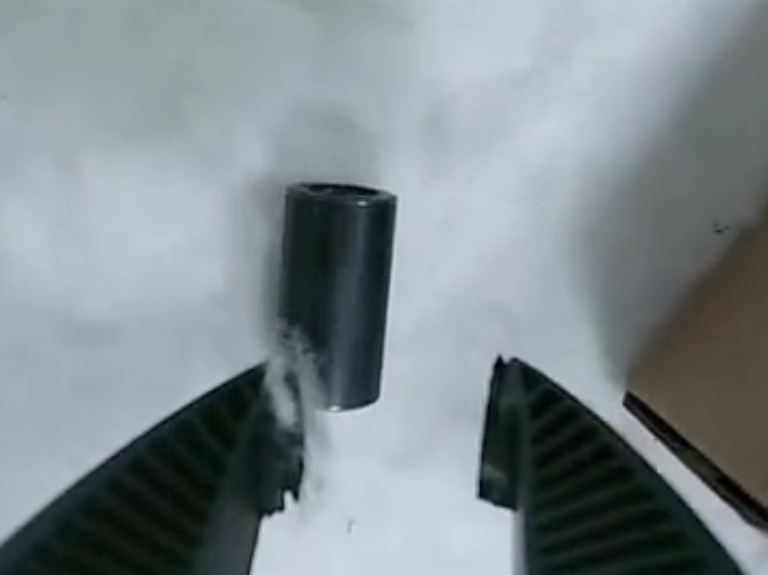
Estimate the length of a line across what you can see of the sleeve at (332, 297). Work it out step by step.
Real size: about 1.7 cm
Edges: (278, 292), (386, 302)
Size in pixels = sqrt((386 - 278)^2 + (302 - 292)^2) = 108 px
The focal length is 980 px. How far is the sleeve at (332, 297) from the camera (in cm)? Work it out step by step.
Depth = focal length * real size / size in pixels = 980 * 1.7 / 108 = 15.4 cm
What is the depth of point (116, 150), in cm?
16.2
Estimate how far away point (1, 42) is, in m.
0.158
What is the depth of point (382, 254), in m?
0.155
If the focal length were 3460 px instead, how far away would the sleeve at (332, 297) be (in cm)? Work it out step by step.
Depth = focal length * real size / size in pixels = 3460 * 1.7 / 108 = 54.5 cm
